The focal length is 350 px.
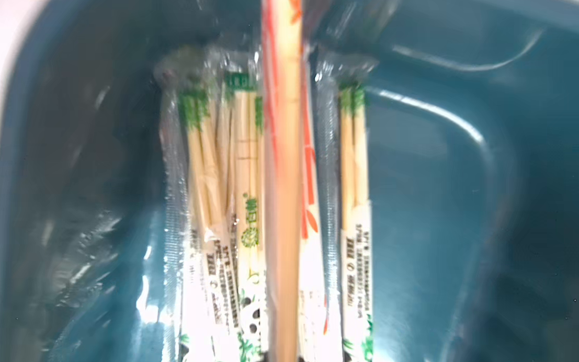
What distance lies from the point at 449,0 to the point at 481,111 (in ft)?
0.218

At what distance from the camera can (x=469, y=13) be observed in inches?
3.06

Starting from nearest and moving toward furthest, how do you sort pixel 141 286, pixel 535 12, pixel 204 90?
pixel 535 12
pixel 204 90
pixel 141 286

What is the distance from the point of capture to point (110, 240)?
0.131 metres

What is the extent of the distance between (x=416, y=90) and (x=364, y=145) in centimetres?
2.6

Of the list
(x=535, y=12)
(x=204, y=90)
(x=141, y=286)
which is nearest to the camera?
(x=535, y=12)

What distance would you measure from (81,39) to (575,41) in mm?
106

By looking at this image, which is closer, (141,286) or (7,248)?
(7,248)

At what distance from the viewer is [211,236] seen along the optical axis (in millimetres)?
133

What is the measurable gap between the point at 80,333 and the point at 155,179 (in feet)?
0.192

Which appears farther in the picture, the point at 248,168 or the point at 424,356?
the point at 424,356

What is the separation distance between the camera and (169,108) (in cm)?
13.0

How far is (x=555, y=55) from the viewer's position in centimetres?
8.4

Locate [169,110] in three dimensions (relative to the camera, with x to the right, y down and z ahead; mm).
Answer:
(-45, -25, 130)

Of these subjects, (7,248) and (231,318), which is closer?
(7,248)

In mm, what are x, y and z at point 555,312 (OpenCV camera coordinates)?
(86, 40, 115)

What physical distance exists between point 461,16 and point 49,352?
0.470 feet

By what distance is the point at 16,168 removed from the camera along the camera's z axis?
7.4 centimetres

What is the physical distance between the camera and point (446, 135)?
13.6cm

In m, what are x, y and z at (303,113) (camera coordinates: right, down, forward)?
(0.005, -0.024, 0.131)

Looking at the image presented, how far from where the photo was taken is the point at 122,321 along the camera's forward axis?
14.5 centimetres

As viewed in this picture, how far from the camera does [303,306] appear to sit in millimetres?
143

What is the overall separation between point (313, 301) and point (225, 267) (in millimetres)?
38
